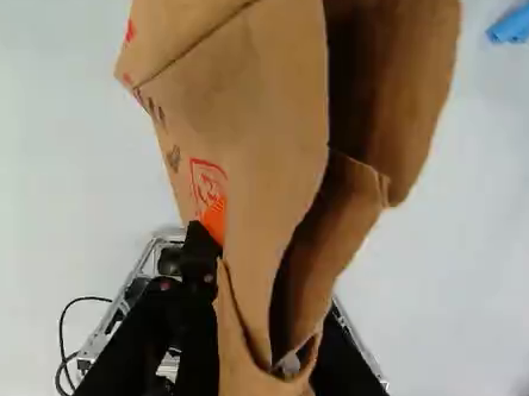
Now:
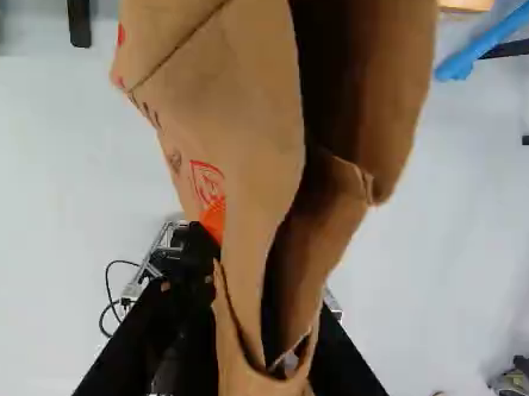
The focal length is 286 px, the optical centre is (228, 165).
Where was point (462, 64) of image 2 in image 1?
[525, 22]
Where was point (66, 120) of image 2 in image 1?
[31, 74]
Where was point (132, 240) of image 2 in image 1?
[110, 228]
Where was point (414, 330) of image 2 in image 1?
[442, 346]
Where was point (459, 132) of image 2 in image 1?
[513, 109]
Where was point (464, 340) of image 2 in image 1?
[498, 359]
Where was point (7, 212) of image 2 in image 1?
out of view
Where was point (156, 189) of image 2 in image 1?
[141, 165]
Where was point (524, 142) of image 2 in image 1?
out of view
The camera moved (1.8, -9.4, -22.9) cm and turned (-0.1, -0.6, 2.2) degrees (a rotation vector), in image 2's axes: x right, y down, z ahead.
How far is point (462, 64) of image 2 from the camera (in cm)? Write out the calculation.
In image 1: (525, 22)
Lens distortion: too large to triangulate
Depth by eye ~ 104.7 cm
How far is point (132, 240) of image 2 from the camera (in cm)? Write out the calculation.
In image 1: (110, 228)
Lens distortion: small
With the camera's turn undone = (110, 228) rotated by (0.1, 0.6, -2.2) degrees = (116, 232)
Disparity in x = 116 - 132 = -16 px
Pixels from centre = 116 - 228 = -112 px
Depth = (focal length * move right - pixels from centre * move ahead) / disparity = (286 * 1.8 - (-112) * (-22.9)) / (-16) = (514.8 - 2564.8) / (-16) = -2050 / (-16) = 128.1 cm
